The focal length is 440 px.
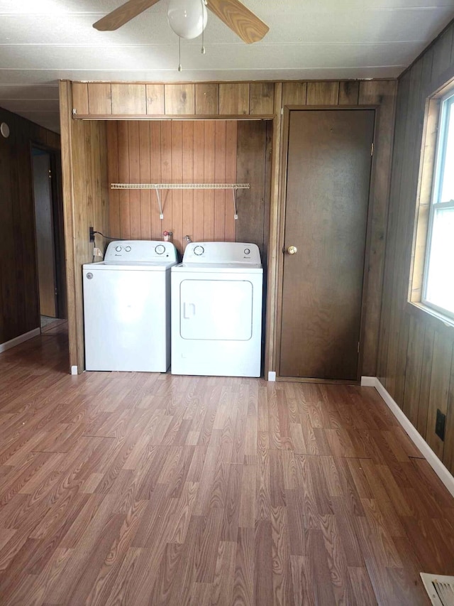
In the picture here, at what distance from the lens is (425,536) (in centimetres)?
171

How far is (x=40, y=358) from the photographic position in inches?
157

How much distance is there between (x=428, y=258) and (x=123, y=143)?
2.84 metres

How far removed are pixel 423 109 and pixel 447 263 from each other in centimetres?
92

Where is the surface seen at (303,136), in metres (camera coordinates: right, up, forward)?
(0.56, 1.22, 3.21)

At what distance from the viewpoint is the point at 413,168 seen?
2670 mm

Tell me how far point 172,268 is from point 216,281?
368 mm

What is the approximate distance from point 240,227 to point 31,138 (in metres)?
2.49

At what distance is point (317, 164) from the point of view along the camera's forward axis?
3.23m

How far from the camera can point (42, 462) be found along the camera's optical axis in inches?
87.0

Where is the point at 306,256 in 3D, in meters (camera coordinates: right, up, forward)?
(0.60, 0.36, 3.34)

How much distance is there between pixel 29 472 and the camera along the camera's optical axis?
6.97ft

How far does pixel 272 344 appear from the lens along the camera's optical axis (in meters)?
3.47

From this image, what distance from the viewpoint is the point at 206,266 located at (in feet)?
12.5

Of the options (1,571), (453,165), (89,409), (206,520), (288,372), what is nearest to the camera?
(1,571)

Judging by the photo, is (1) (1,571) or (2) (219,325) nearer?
(1) (1,571)

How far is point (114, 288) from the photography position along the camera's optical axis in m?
3.52

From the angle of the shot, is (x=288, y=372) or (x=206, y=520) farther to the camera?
(x=288, y=372)

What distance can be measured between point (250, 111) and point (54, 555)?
295 cm

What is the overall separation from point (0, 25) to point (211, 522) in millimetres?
2659

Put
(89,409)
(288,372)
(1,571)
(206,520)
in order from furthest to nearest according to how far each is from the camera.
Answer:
(288,372), (89,409), (206,520), (1,571)

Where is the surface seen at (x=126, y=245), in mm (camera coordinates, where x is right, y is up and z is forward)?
(-918, 525, 4012)

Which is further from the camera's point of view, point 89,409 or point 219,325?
point 219,325
